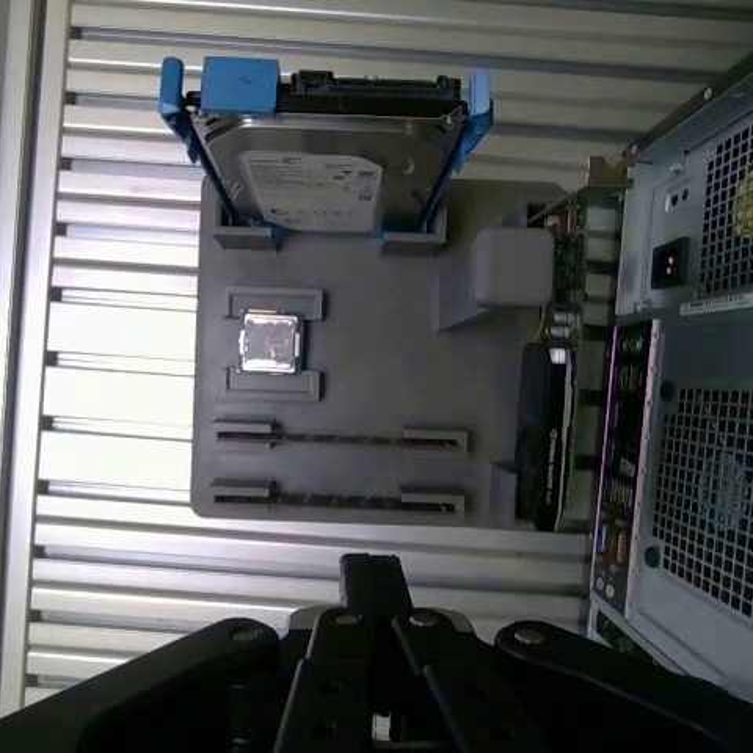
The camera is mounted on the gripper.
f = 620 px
Hey, how wide's the square processor at (269,333) in millimeters? Answer: Roughly 35 mm.
In terms of depth, which comes first from the camera: the square processor at (269,333) or the hard drive at (311,149)? Answer: the hard drive
